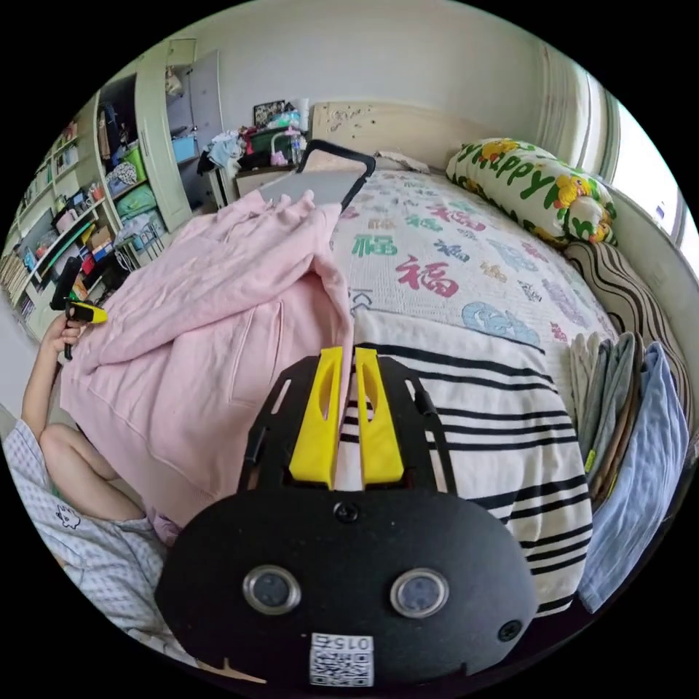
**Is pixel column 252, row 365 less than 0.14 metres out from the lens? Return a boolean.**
False

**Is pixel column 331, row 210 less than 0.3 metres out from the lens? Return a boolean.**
False

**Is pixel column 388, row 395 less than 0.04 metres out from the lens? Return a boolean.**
False

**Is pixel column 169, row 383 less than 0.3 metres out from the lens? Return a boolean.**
True

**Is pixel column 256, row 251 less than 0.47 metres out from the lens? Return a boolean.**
True

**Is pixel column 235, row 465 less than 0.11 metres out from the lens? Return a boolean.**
False

